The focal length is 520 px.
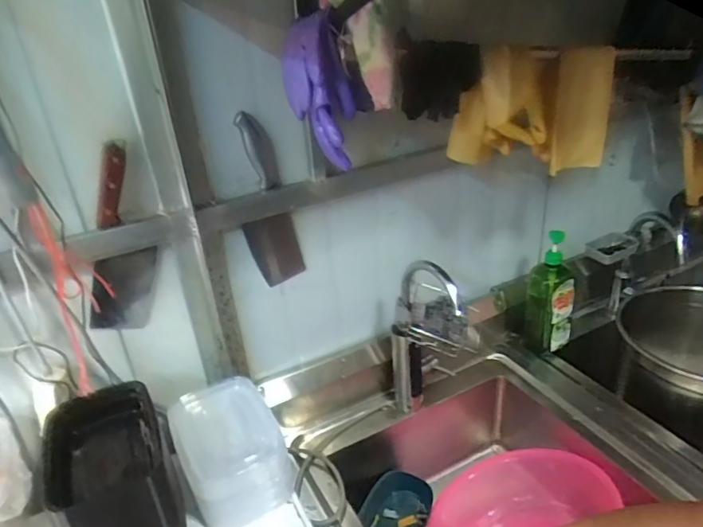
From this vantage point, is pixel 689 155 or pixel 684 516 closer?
pixel 684 516

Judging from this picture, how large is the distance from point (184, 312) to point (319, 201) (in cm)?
28.5

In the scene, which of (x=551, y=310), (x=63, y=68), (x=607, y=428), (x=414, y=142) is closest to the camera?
(x=63, y=68)

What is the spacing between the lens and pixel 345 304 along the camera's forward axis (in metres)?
1.000

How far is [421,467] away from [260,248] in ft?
2.248

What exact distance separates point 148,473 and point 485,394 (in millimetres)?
775

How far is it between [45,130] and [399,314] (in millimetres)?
618

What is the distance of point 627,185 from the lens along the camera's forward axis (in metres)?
1.263

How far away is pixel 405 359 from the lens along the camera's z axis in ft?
3.409

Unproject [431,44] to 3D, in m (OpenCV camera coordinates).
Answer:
(0.101, -0.276, 0.657)

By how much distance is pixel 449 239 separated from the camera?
106.8 centimetres

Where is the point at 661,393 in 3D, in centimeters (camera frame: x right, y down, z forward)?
(62.0, 26.0, 104.4)

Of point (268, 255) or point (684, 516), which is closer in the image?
point (684, 516)

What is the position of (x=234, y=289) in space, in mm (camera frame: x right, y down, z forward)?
(-195, 43, 874)

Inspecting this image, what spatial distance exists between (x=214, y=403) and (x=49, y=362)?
245 mm

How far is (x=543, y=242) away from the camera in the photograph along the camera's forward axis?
3.981 feet

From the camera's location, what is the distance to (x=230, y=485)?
722mm

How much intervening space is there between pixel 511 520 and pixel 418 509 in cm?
18.4

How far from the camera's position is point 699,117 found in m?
1.025

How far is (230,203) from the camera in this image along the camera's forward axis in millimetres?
803

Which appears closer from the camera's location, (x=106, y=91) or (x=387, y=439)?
(x=106, y=91)

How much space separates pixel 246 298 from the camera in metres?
0.897

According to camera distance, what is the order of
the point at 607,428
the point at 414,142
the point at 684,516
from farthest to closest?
the point at 607,428 > the point at 414,142 > the point at 684,516
